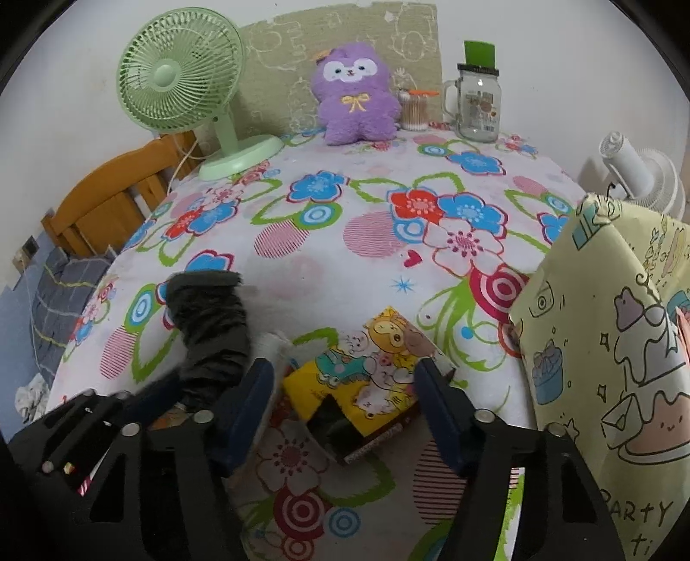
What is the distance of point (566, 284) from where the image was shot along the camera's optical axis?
0.080 m

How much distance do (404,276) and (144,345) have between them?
22.2 cm

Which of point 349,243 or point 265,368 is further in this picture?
point 349,243

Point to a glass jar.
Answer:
[478,108]

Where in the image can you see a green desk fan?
(181, 82)

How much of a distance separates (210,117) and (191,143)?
0.805 ft

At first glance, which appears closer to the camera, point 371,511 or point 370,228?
point 371,511

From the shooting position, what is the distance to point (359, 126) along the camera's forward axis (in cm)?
35.8

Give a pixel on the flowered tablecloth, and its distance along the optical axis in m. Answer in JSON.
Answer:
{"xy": [371, 276], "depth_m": 0.189}

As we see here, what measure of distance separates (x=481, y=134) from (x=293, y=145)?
0.333 meters

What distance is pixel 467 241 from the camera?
199 mm

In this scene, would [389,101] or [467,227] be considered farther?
[389,101]

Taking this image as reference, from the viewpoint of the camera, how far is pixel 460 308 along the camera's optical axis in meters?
0.161

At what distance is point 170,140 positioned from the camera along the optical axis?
43.2cm

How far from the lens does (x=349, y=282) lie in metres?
0.189

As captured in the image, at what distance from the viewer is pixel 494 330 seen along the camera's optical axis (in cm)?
14.6

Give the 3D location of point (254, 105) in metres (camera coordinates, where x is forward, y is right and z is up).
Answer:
(0.435, -0.187, 0.402)

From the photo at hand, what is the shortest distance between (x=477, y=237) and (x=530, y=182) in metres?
0.169

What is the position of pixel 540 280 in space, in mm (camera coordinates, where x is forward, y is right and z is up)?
(102, 95, 7)

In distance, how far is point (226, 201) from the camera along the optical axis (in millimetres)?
315
